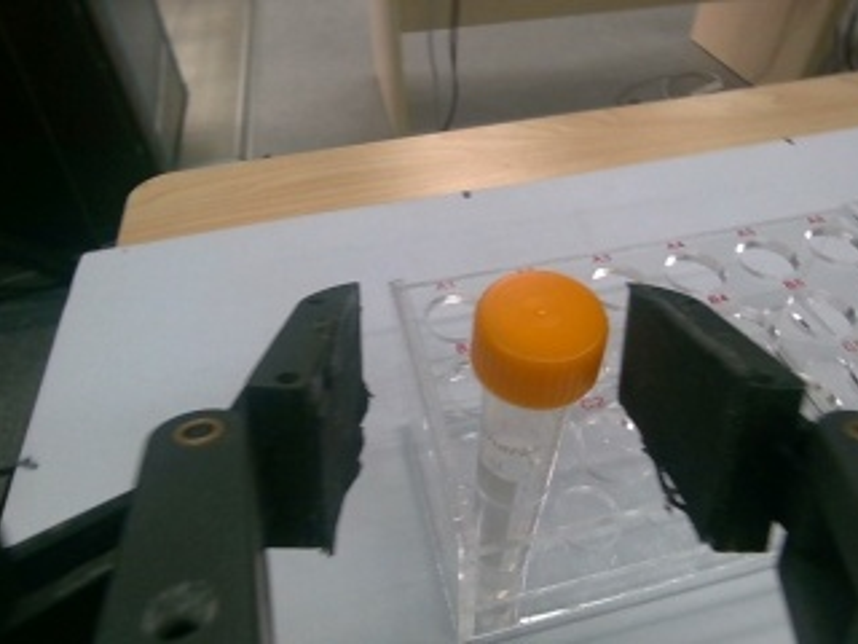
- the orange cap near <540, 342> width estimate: 1.9cm.
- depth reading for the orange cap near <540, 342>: 8.6cm.
